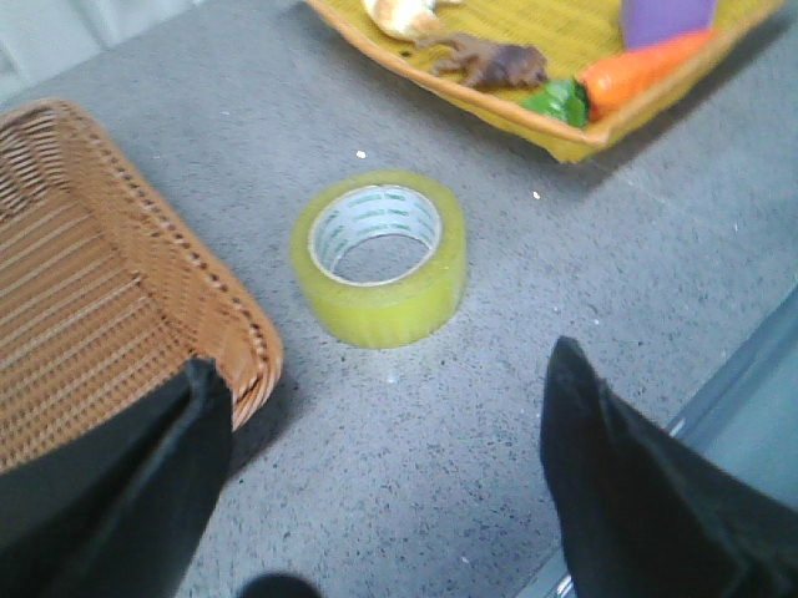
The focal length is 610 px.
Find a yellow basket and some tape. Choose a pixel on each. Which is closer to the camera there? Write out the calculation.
Yellow basket: pixel (577, 31), depth ≈ 53.7 cm
Tape: pixel (378, 314), depth ≈ 34.9 cm
Compare the depths: 34.9 < 53.7
Answer: tape
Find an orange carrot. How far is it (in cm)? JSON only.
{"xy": [614, 80], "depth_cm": 42.5}
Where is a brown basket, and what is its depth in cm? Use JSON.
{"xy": [115, 293], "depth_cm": 41.7}
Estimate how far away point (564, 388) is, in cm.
10.3
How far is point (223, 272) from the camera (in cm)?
34.8
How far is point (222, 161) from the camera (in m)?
0.510
